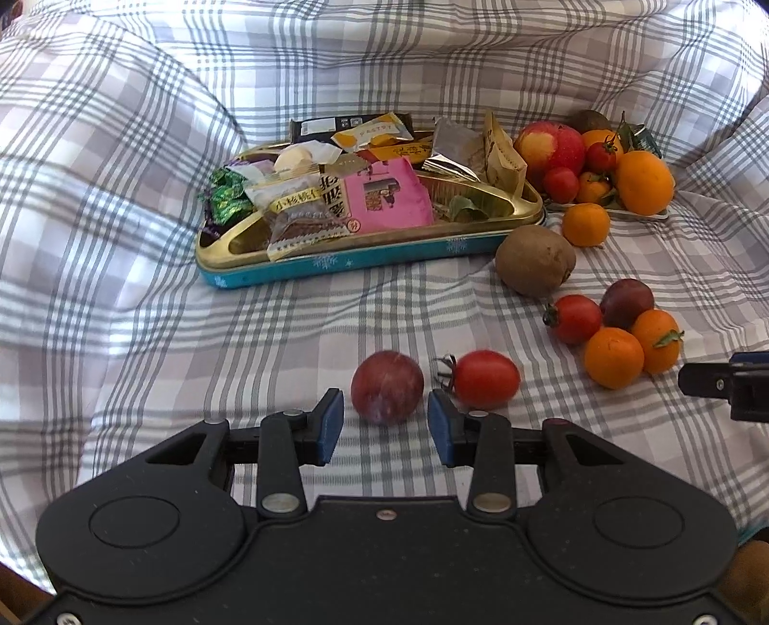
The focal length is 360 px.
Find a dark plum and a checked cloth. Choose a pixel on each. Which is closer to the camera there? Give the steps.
Dark plum: pixel (387, 393), depth ≈ 17.6 cm
Checked cloth: pixel (144, 313), depth ≈ 25.3 cm
Compare the depths: 17.6 < 25.3
Closer to the camera: dark plum
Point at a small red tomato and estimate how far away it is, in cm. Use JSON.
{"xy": [486, 379], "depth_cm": 18.0}
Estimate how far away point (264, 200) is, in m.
0.252
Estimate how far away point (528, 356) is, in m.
0.214
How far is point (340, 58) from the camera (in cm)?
31.3
